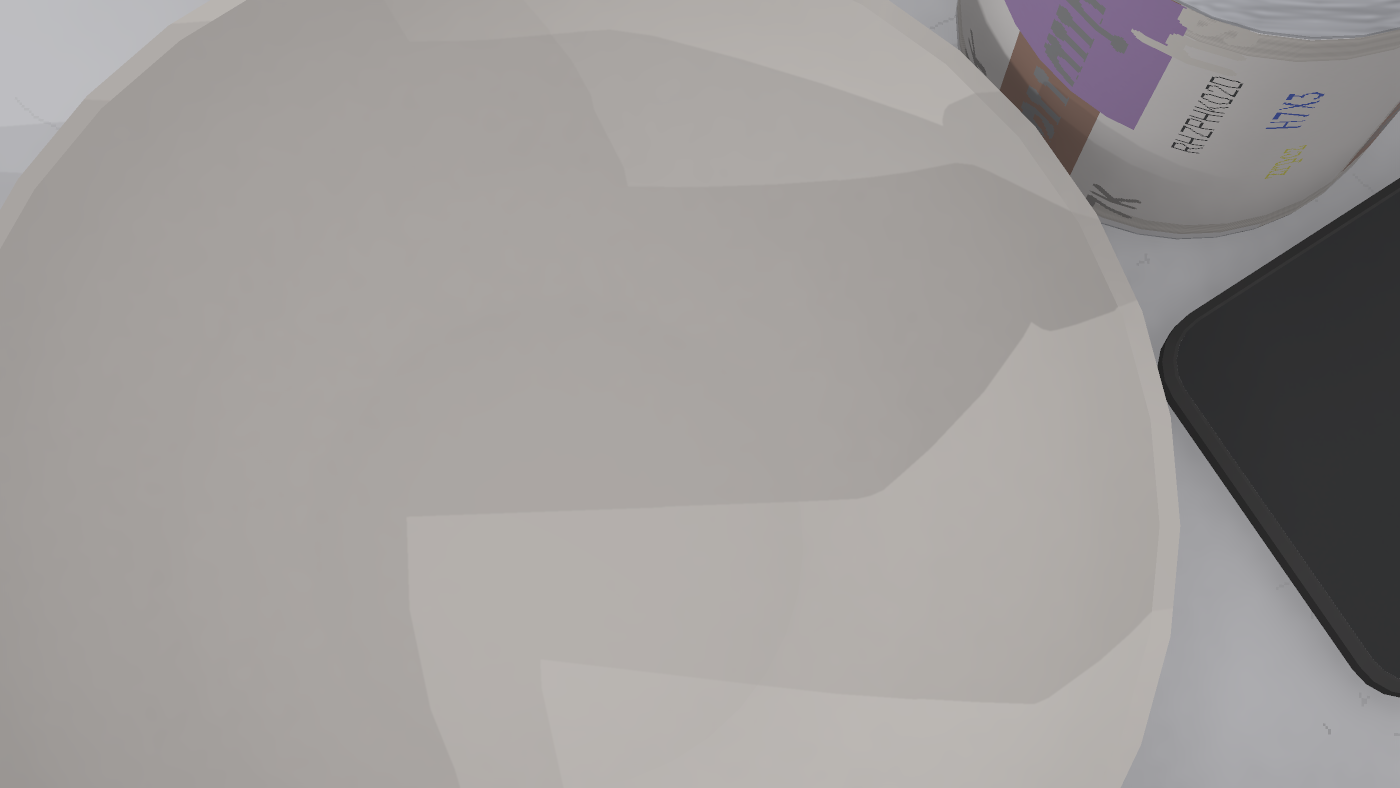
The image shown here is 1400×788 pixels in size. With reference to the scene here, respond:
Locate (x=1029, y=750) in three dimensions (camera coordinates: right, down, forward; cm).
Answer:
(4.9, 5.3, 39.9)

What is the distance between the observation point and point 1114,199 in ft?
1.392

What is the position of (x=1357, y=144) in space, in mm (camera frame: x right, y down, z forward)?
(100, -38, 407)

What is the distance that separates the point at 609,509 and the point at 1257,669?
0.107 meters

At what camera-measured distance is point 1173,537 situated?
0.389m

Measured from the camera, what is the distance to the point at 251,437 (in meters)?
0.431

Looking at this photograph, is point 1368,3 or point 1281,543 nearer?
point 1368,3

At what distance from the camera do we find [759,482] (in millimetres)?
431

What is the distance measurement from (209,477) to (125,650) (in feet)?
0.103

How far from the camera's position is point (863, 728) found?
419 mm

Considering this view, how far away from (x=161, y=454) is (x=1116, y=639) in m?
0.152

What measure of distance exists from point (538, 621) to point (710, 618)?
0.090ft

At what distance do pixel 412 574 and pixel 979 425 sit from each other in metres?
0.093

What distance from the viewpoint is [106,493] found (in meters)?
0.418

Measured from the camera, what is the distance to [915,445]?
42.6cm

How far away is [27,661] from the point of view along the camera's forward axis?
0.401 meters

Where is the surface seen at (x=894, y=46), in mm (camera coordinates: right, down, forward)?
(29, -53, 407)

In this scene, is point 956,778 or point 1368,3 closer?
point 1368,3

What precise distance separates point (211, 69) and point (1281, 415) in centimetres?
17.7

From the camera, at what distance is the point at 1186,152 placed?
1.286 ft
